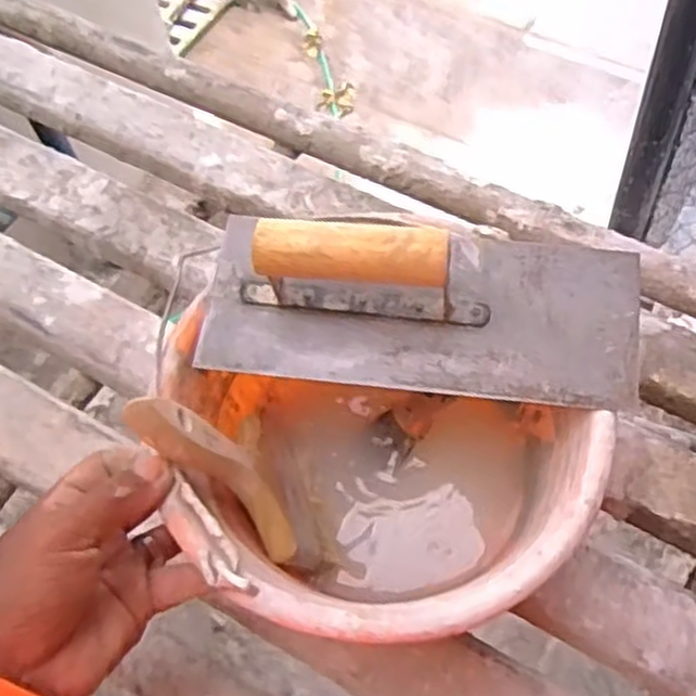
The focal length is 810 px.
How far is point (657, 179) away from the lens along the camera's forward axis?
1623 mm

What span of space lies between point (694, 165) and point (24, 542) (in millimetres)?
1546

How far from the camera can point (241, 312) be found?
48.0 cm

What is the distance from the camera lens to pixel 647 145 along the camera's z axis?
1.555m

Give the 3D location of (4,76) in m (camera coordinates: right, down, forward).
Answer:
(-0.338, -0.273, 0.833)

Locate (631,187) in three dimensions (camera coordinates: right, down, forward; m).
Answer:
(0.607, -0.345, 1.665)

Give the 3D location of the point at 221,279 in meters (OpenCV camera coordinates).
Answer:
(-0.072, -0.042, 0.485)

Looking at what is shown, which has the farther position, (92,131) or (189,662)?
(92,131)

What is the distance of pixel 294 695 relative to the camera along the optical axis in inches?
54.61

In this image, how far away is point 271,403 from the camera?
55.9cm

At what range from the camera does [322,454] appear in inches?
21.89

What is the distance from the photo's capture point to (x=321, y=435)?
56.4 centimetres

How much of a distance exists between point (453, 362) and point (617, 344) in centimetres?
9.2

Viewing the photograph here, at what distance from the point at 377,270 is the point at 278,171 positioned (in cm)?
35.4

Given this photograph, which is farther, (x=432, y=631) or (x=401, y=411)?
(x=401, y=411)

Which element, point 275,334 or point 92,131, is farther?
point 92,131

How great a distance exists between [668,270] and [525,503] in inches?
10.50

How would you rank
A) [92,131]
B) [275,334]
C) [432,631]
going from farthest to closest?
[92,131]
[275,334]
[432,631]

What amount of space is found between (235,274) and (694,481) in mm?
350

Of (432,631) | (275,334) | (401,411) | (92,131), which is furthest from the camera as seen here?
(92,131)

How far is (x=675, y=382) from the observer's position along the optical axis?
60.0 cm

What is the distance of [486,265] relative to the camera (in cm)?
46.9

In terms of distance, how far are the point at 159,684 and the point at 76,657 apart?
16.1 cm
